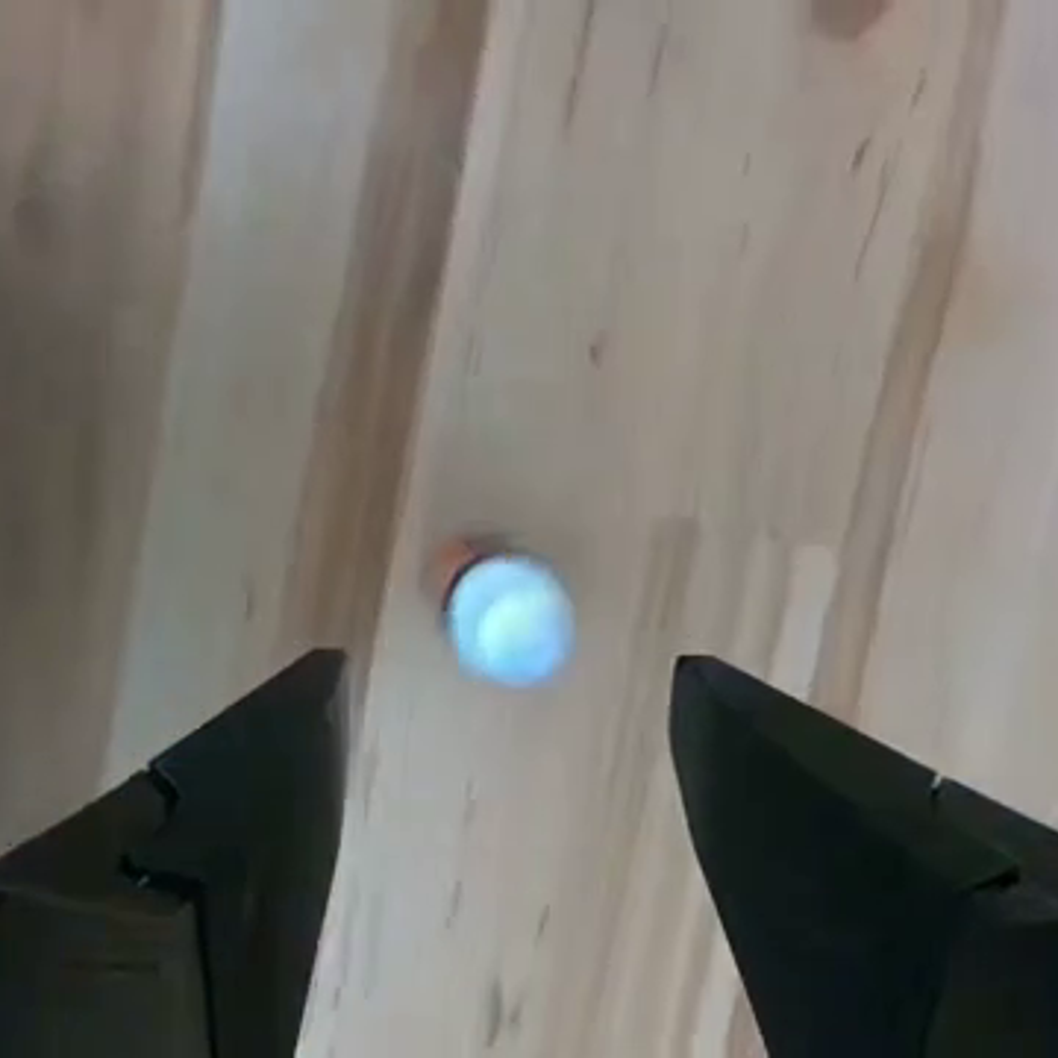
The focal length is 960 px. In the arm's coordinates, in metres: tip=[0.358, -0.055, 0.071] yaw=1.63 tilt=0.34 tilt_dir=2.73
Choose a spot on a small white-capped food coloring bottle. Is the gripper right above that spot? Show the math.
Small white-capped food coloring bottle: pixel (506, 621)
Where the gripper would land: (484, 664)
Error right in the image ~ 0.003 m
Error up in the image ~ 0.006 m
Image right, in the arm's axes = (cos(yaw), sin(yaw)) = (cos(1.63), sin(1.63)) = (-0.059, 0.998)
Image up, in the arm's axes = (-sin(yaw), cos(yaw)) = (-0.998, -0.059)
Move = error right * image right + error up * image up = 0.003 * (-0.059, 0.998) + 0.006 * (-0.998, -0.059) = (-0.006, 0.003) m
New position = tip + move = (0.358, -0.055) + (-0.006, 0.003) = (0.352, -0.052) m
Length of the move = sqrt((-0.006)**2 + 0.003**2) = 0.007 m
Lined up (within 0.02 m)? 0.007 < 0.02, so yes
